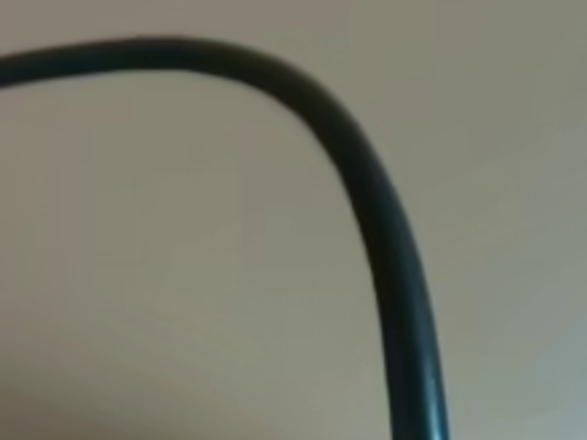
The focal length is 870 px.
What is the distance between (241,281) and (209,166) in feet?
0.359

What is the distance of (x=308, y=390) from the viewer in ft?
2.220

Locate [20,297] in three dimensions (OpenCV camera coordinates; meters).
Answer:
(-0.191, 0.056, 0.654)

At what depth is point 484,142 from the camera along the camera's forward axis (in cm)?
43.2

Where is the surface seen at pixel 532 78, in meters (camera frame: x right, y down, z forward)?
(0.111, -0.066, 0.394)

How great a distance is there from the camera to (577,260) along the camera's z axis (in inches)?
19.25

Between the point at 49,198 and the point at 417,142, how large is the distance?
23.5 centimetres

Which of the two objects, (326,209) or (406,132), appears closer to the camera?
(406,132)

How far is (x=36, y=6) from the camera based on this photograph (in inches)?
17.02

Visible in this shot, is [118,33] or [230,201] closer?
[118,33]

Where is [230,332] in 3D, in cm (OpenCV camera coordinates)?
(-4.2, 8.1, 63.3)

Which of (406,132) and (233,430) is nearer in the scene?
(406,132)

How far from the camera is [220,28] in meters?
0.415

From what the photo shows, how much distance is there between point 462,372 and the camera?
61.5cm

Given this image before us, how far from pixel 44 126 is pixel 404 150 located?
197 millimetres

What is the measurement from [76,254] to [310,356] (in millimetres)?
175

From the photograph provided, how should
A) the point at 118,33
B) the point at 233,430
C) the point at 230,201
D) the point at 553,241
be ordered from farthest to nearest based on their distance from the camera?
1. the point at 233,430
2. the point at 230,201
3. the point at 553,241
4. the point at 118,33

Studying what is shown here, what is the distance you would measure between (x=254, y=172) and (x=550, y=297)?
0.198 meters

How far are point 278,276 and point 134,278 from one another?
10.3cm

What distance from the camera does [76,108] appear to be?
48.2cm

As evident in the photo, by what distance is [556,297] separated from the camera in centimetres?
52.2

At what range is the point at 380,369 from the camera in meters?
0.632

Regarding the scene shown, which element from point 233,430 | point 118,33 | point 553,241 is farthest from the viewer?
point 233,430
